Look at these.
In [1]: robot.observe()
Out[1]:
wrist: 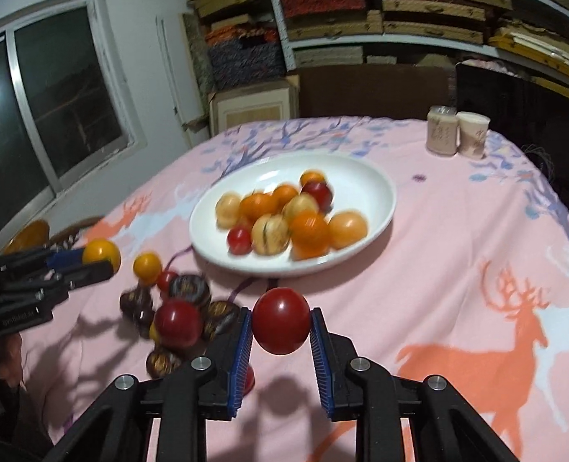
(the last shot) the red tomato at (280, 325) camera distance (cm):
10
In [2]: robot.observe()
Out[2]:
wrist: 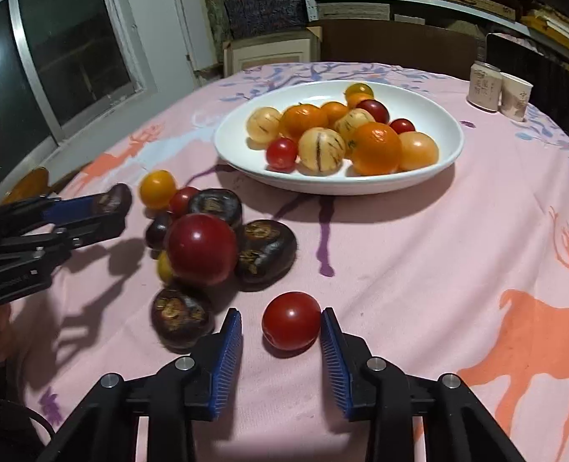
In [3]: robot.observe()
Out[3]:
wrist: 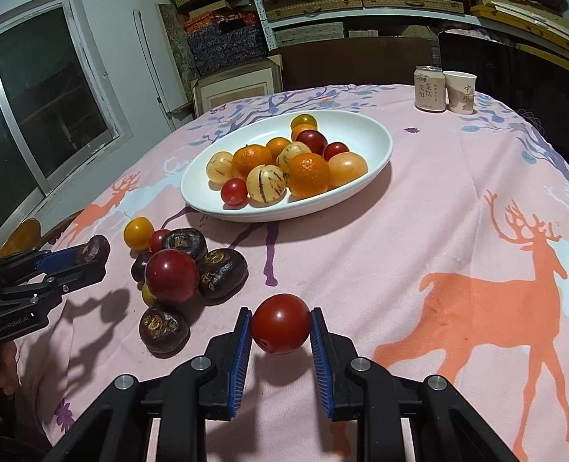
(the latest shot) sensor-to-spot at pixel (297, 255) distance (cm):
21
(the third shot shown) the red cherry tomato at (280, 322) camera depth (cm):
10
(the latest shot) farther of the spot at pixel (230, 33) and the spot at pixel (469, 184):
spot at pixel (230, 33)
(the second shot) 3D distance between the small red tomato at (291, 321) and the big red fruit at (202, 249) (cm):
5
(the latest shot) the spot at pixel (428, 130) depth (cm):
34
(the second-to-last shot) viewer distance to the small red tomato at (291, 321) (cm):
11
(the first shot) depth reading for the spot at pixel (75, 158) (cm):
102
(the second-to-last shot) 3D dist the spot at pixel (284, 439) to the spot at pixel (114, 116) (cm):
147
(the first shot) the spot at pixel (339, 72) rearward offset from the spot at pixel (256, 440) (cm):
106
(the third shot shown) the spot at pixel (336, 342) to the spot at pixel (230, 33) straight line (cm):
182
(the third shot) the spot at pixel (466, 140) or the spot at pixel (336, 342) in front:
spot at pixel (336, 342)
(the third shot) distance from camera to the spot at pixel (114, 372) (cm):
15
